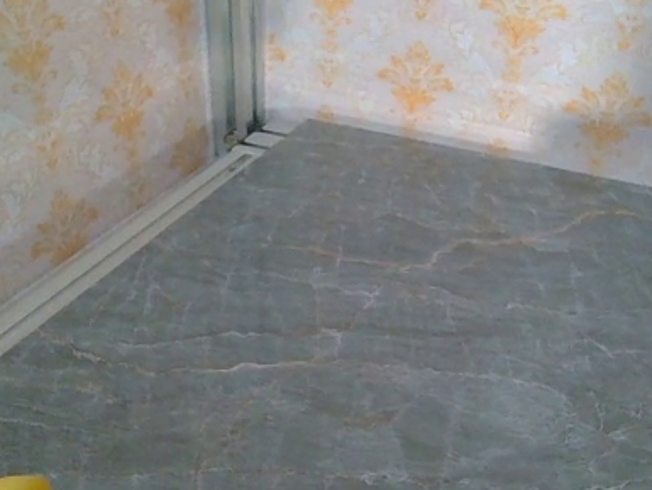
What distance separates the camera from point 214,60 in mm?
535

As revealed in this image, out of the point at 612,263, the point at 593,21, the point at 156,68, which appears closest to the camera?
the point at 612,263

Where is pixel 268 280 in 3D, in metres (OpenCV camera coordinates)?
(-0.029, 0.018, 0.339)

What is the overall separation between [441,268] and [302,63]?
0.26 metres

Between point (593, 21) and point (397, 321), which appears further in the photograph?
point (593, 21)

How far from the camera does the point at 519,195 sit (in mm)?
427

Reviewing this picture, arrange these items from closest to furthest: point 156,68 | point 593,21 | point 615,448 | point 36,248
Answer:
point 615,448
point 36,248
point 593,21
point 156,68

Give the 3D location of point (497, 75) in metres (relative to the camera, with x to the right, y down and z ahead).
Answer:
(0.126, -0.124, 0.484)

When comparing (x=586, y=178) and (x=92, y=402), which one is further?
(x=586, y=178)

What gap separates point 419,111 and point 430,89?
0.066ft

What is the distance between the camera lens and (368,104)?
0.54m

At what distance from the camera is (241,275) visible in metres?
0.34

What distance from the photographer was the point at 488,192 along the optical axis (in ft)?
1.41

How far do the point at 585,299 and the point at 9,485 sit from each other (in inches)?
11.70

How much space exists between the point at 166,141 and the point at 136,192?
4.8 cm

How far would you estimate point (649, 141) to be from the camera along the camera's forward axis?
18.10 inches

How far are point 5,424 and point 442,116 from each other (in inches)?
14.74

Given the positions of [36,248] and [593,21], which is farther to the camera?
[593,21]

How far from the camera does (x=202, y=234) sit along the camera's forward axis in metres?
0.38

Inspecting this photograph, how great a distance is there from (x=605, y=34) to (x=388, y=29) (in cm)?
15.5

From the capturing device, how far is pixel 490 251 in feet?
1.20

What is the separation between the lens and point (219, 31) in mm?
523

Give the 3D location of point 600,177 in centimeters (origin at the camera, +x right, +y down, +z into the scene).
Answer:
(19.3, -4.7, 45.7)
